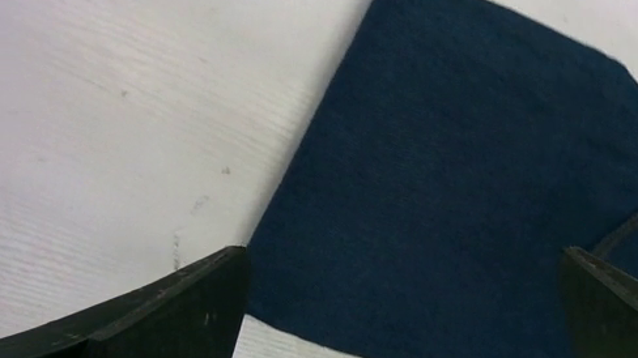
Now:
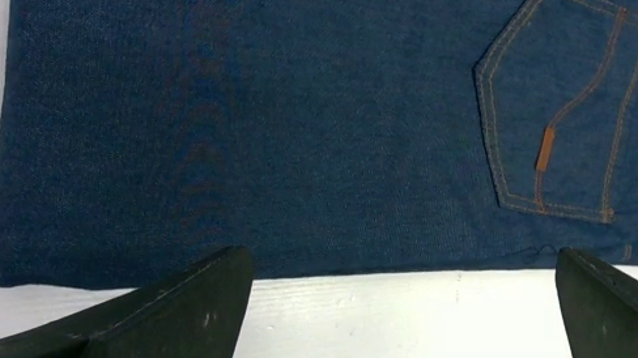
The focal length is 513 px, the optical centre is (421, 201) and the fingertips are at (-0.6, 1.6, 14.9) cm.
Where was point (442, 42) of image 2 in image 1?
[565, 224]
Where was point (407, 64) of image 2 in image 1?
[533, 234]
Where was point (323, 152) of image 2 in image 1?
[453, 282]
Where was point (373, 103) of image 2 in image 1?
[501, 257]
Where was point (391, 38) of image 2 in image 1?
[527, 212]
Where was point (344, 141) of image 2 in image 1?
[471, 278]
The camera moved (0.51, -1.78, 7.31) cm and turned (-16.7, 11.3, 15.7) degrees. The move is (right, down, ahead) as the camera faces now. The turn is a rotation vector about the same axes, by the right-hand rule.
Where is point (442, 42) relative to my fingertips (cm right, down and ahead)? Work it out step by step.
Same point in image 1: (565, 224)
Lens distortion: small
Corrected for the turn = (565, 224) rotated by (16.7, -11.3, -15.7) degrees = (444, 48)
Shift in y = 48 - 42 = 6 px, too small to triangulate
Depth by eye ≈ 28.5 cm
Right of the camera = (x - centre x) * depth / focal length = (442 - 421) * 28.5 / 513 = 1.2 cm
Down from the camera = (y - centre y) * depth / focal length = (42 - 201) * 28.5 / 513 = -8.8 cm
Offset = (right, down, depth) - fingertips = (1.2, -8.8, 28.5) - (-0.6, 1.6, 14.9) = (1.8, -10.4, 13.6) cm
Between the fingers? no
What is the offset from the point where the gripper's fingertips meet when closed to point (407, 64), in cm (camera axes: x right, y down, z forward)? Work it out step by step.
Same point in image 1: (533, 234)
Lens distortion: small
Corrected for the turn = (533, 234) rotated by (16.7, -11.3, -15.7) degrees = (416, 66)
Shift in x = 416 - 407 = 9 px, too small to triangulate
Depth by eye ≈ 27.4 cm
Right of the camera = (x - centre x) * depth / focal length = (407 - 421) * 27.4 / 513 = -0.7 cm
Down from the camera = (y - centre y) * depth / focal length = (64 - 201) * 27.4 / 513 = -7.3 cm
Offset = (right, down, depth) - fingertips = (-0.7, -7.3, 27.4) - (-0.6, 1.6, 14.9) = (-0.1, -8.9, 12.5) cm
Between the fingers? no
